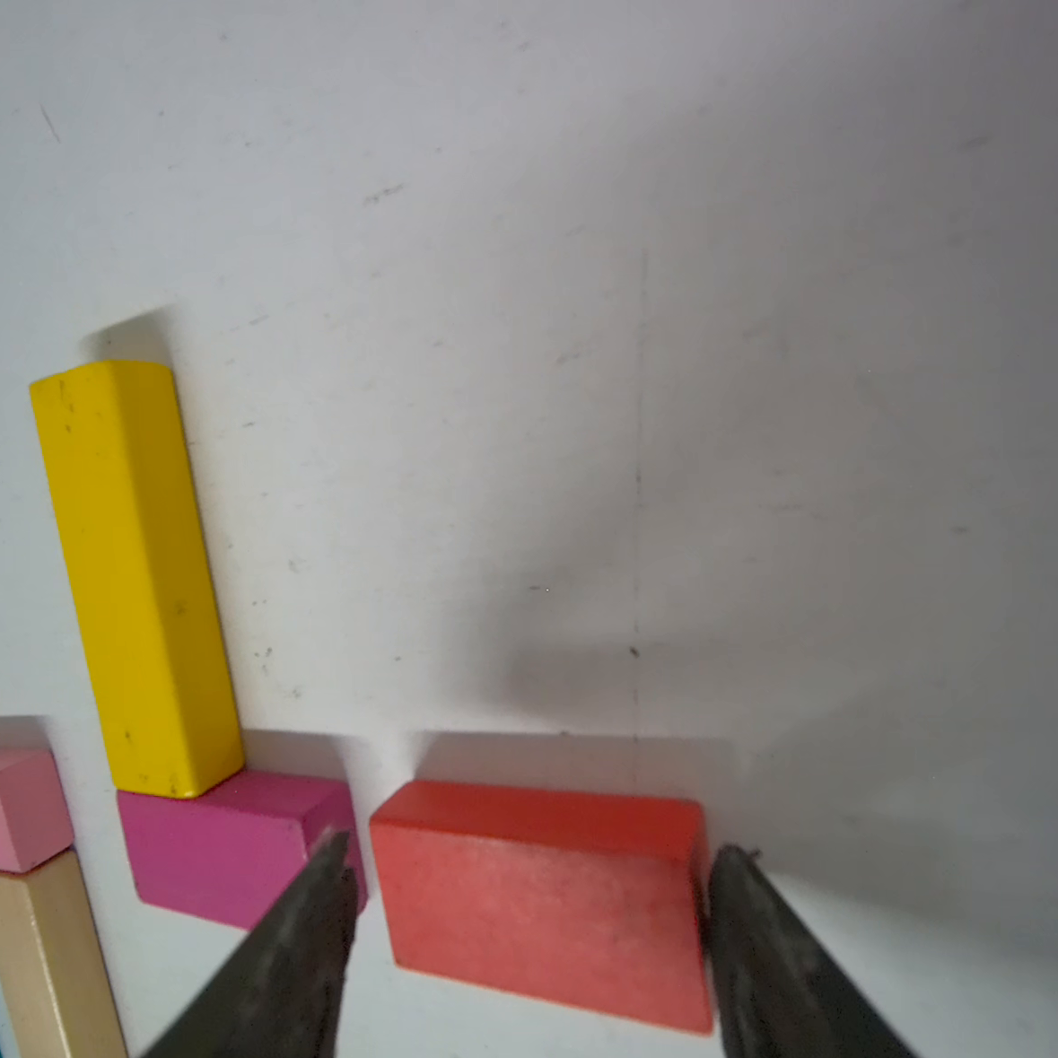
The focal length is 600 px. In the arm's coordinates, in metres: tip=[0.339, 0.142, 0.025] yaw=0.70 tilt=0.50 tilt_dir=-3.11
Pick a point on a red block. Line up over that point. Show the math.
Red block: pixel (542, 894)
Going straight down, the gripper lands at: (552, 870)
Gap right in the picture ≈ -0.002 m
Gap up in the picture ≈ -0.005 m
Picture right, in the arm's axes = (cos(yaw), sin(yaw)) = (cos(0.70), sin(0.70)) = (0.765, 0.644)
Picture up, in the arm's axes = (-sin(yaw), cos(yaw)) = (-0.644, 0.765)
Move = gap right · picture right + gap up · picture up = -0.002 · (0.765, 0.644) + (-0.005) · (-0.644, 0.765) = (0.002, -0.005) m
Goal = tip + move = (0.339, 0.142) + (0.002, -0.005) = (0.341, 0.137) m
Distance to move = √(0.002² + (-0.005)²) = 0.005 m
Lined up before the move (within 0.02 m)? 0.005 < 0.02, so yes
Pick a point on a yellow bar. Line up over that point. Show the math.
Yellow bar: pixel (135, 580)
Going straight down, the gripper lands at: (552, 870)
Gap right in the picture ≈ -0.096 m
Gap up in the picture ≈ 0.035 m
Picture right, in the arm's axes = (cos(yaw), sin(yaw)) = (cos(0.70), sin(0.70)) = (0.765, 0.644)
Picture up, in the arm's axes = (-sin(yaw), cos(yaw)) = (-0.644, 0.765)
Move = gap right · picture right + gap up · picture up = -0.096 · (0.765, 0.644) + 0.035 · (-0.644, 0.765) = (-0.096, -0.035) m
Goal = tip + move = (0.339, 0.142) + (-0.096, -0.035) = (0.243, 0.107) m
Distance to move = √((-0.096)² + (-0.035)²) = 0.102 m
Lined up before the move (within 0.02 m)? 0.102 ≥ 0.02, so no
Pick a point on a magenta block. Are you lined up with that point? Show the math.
Magenta block: pixel (218, 859)
Going straight down, the gripper lands at: (552, 870)
Gap right in the picture ≈ -0.080 m
Gap up in the picture ≈ -0.023 m
Picture right, in the arm's axes = (cos(yaw), sin(yaw)) = (cos(0.70), sin(0.70)) = (0.765, 0.644)
Picture up, in the arm's axes = (-sin(yaw), cos(yaw)) = (-0.644, 0.765)
Move = gap right · picture right + gap up · picture up = -0.080 · (0.765, 0.644) + (-0.023) · (-0.644, 0.765) = (-0.046, -0.069) m
Goal = tip + move = (0.339, 0.142) + (-0.046, -0.069) = (0.293, 0.073) m
Distance to move = √((-0.046)² + (-0.069)²) = 0.083 m
Lined up (within 0.02 m)? 0.083 ≥ 0.02, so no
